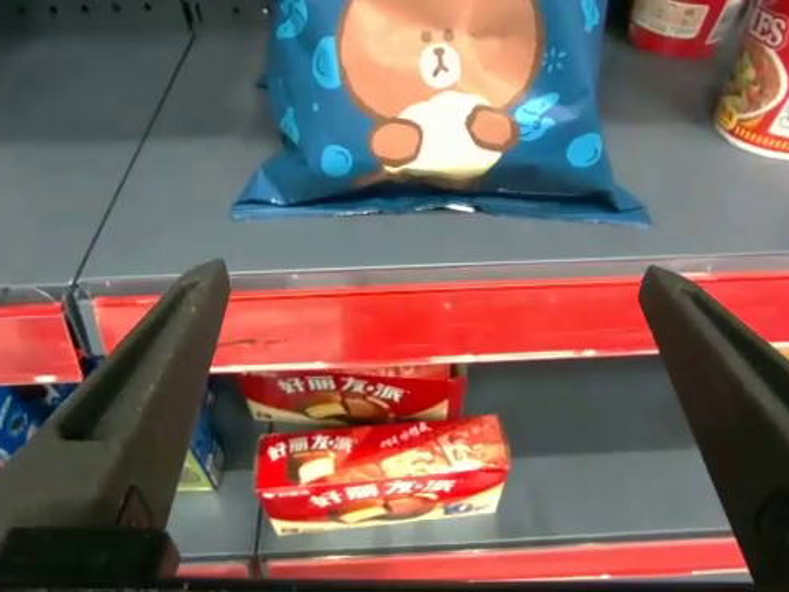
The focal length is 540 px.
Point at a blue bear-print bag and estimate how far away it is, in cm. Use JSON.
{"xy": [433, 91], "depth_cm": 23.3}
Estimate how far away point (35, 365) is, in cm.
25.4
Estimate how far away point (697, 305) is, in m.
0.11
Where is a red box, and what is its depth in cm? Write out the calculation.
Pixel: (375, 476)
Edge pixels: (256, 486), (509, 465)
Size in the image = sqrt((509 - 256)**2 + (486 - 465)**2) = 254 px
Physical size ~ 23.3 cm
Distance = focal length * physical size / size in the image = 540 * 23.3 / 254 = 49.5 cm
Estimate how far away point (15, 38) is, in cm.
41.9
